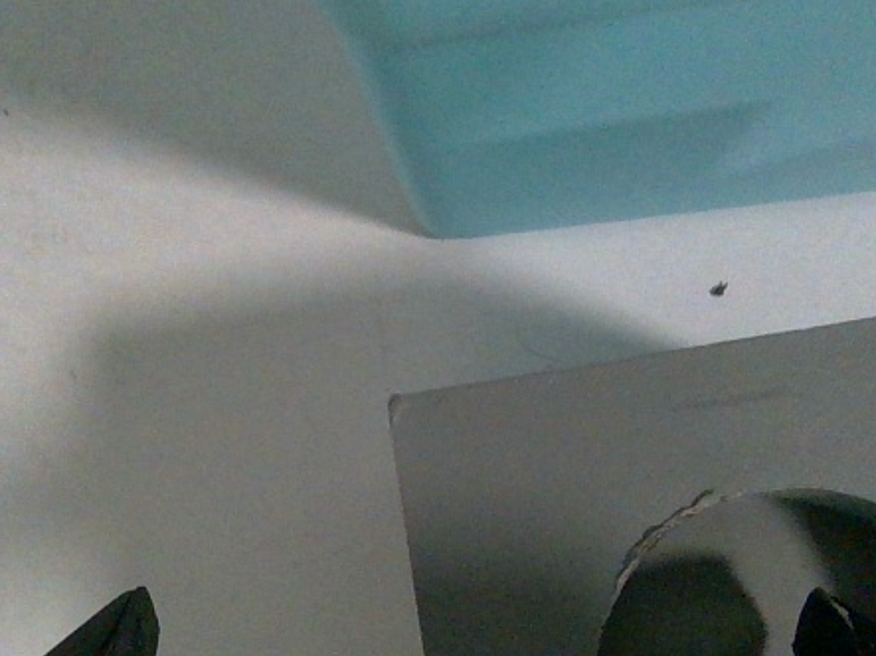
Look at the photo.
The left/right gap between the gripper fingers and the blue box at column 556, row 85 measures 1.6 cm to the right.
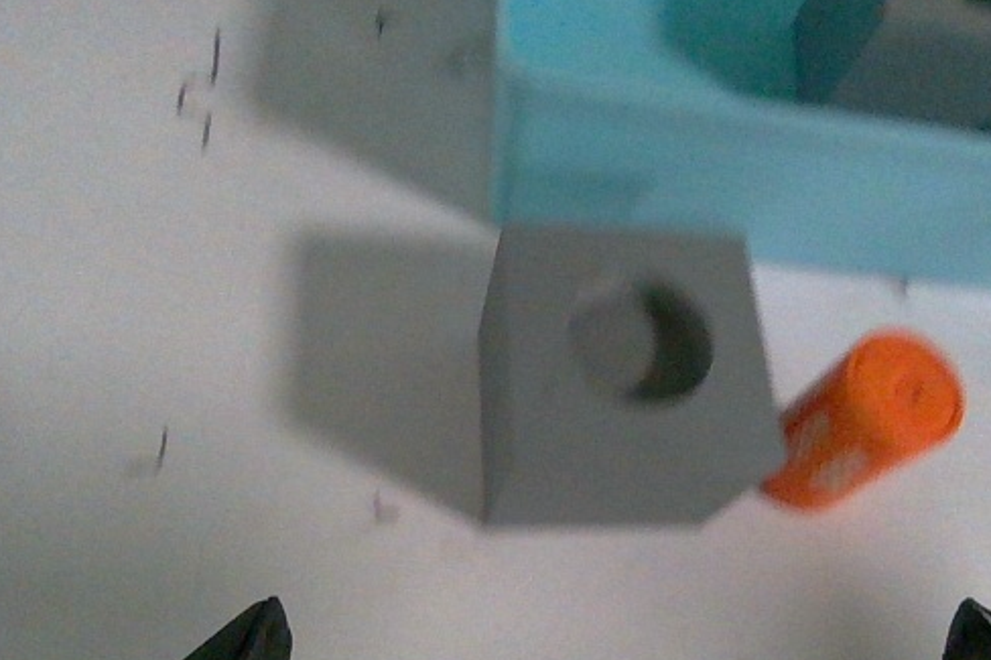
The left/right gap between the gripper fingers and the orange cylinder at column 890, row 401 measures 11.6 cm to the right.
